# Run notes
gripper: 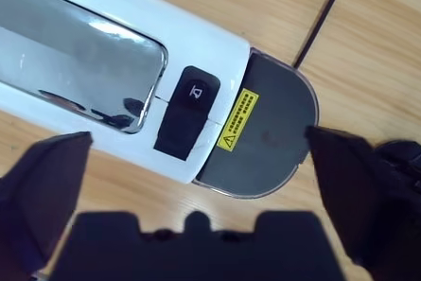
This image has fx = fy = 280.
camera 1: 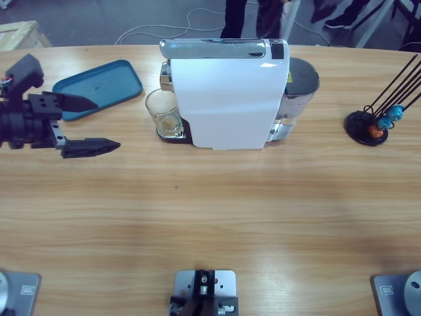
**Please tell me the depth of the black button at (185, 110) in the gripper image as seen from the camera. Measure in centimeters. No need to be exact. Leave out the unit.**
14

